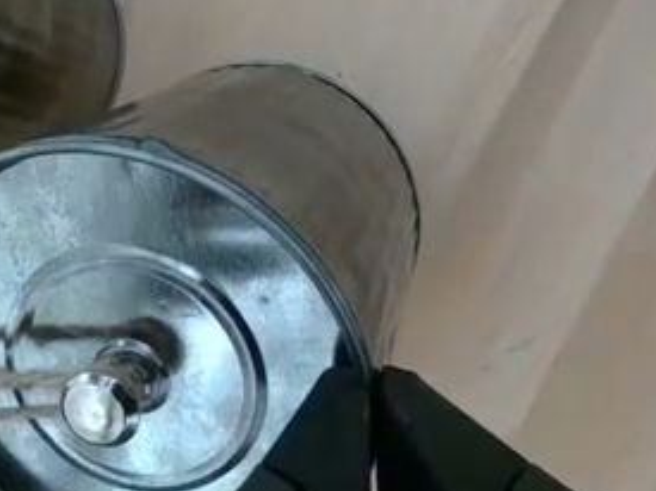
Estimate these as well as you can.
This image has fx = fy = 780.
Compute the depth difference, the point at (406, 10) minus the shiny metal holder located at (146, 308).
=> around 9.1 centimetres
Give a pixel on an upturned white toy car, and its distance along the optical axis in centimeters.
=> not in view
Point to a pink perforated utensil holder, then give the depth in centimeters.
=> can't see any pink perforated utensil holder
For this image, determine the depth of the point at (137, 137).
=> around 10.2 centimetres
